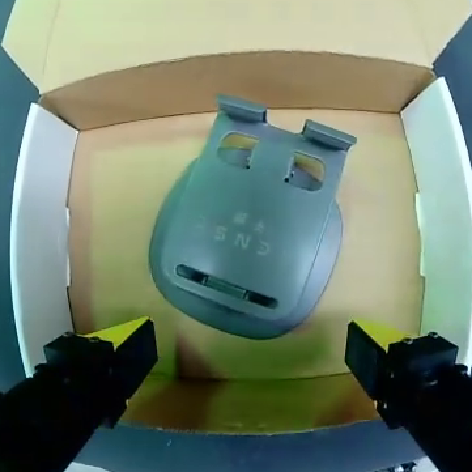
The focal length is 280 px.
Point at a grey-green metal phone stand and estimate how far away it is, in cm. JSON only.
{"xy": [243, 233], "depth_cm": 10.2}
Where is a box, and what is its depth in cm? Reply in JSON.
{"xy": [42, 233], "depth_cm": 10.9}
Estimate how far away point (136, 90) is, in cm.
10.8
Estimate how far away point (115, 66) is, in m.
0.092
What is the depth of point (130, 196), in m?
0.125
